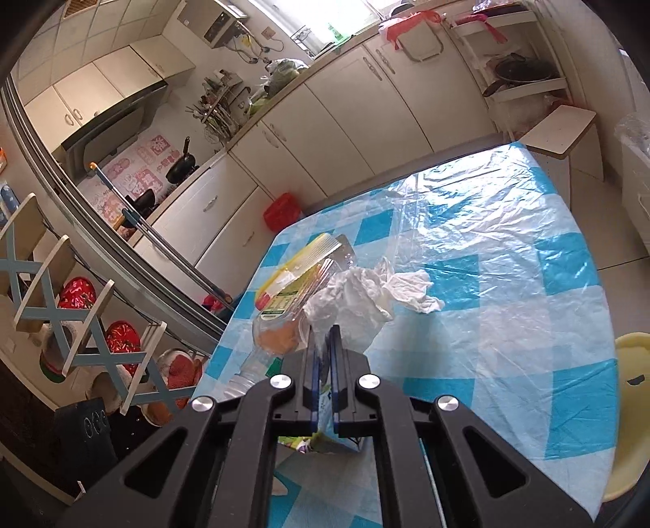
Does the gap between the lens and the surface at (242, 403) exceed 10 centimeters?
no
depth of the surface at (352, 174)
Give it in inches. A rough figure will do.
54 inches.
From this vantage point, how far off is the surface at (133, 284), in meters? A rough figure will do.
Somewhere near 0.62 meters.
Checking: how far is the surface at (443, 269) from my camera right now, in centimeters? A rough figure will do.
Maybe 21 centimeters.
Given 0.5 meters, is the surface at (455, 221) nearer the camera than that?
yes
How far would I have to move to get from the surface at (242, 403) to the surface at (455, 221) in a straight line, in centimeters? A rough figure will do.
Roughly 26 centimeters in a straight line.
